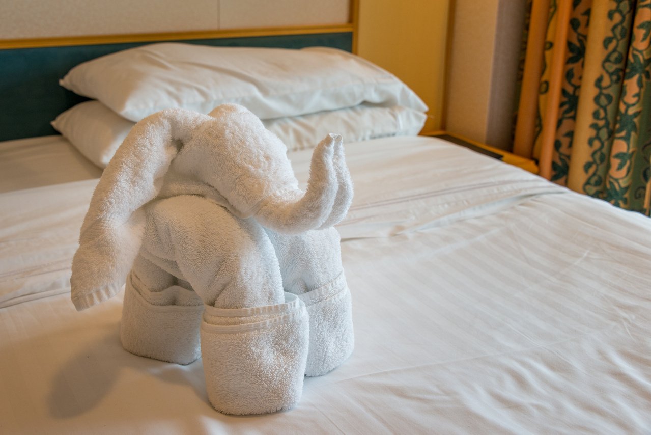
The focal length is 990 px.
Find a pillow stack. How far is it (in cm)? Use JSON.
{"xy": [245, 82], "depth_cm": 174.6}
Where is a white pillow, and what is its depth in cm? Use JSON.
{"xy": [289, 130], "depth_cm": 177.9}
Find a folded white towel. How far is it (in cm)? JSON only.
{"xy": [219, 253], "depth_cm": 101.8}
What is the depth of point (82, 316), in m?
1.212
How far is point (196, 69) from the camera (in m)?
1.738
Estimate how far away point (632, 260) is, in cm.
135.8
